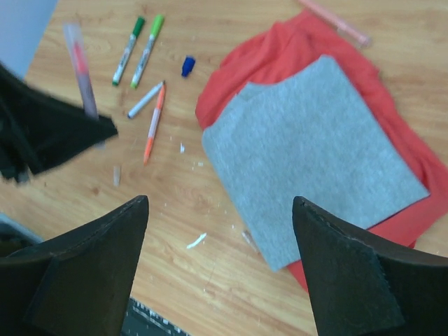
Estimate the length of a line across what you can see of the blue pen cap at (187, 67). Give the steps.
Actual size ≈ 3.3 cm
Opposite edges: (184, 76), (191, 56)
Size in the image = sqrt((191 - 184)^2 + (76 - 56)^2) = 21 px
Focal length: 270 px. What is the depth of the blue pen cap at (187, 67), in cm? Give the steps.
Depth = focal length * actual size / size in the image = 270 * 3.3 / 21 = 42.4 cm
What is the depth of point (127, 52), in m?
0.494
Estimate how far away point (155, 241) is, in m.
0.390
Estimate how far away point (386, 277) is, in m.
0.065
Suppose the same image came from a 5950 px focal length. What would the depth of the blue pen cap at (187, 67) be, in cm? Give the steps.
Depth = focal length * actual size / size in the image = 5950 * 3.3 / 21 = 935.0 cm
